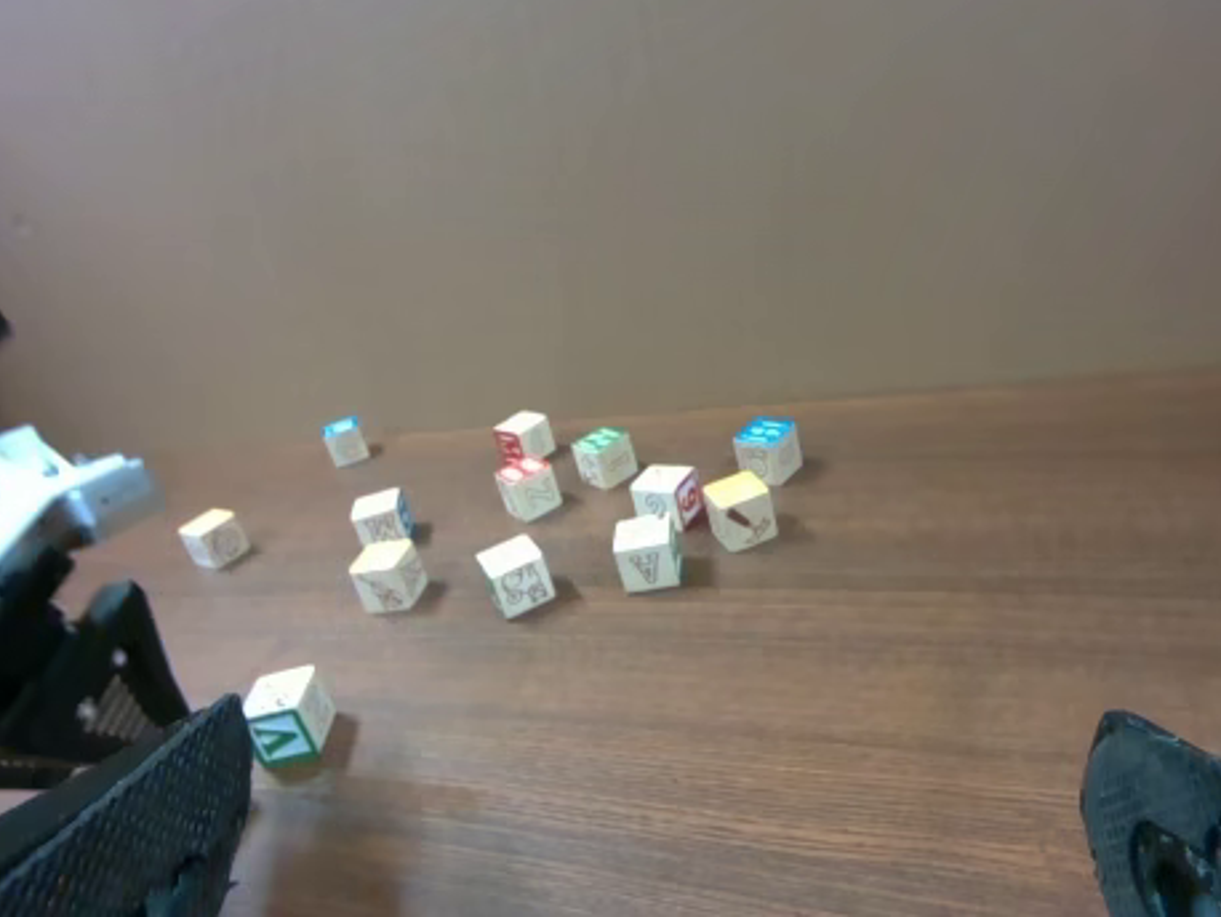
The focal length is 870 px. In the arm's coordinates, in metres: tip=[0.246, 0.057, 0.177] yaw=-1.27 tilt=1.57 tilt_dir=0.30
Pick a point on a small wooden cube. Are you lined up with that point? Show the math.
Small wooden cube: pixel (513, 566)
Going straight down, the gripper lands: below the picture
Error right in the picture ≈ -0.120 m
Error up in the picture ≈ 0.317 m
Picture right, in the arm's axes = (cos(yaw), sin(yaw)) = (cos(-1.27), sin(-1.27)) = (0.296, -0.955)
Picture up, in the arm's axes = (-sin(yaw), cos(yaw)) = (0.955, 0.296)
Move = error right * picture right + error up * picture up = -0.120 * (0.296, -0.955) + 0.317 * (0.955, 0.296) = (0.267, 0.208) m
New position = tip + move = (0.246, 0.057) + (0.267, 0.208) = (0.513, 0.265) m
Distance to move = sqrt(0.267^2 + 0.208^2) = 0.338 m
Lined up (within 0.02 m)? 0.338 >= 0.02, so no
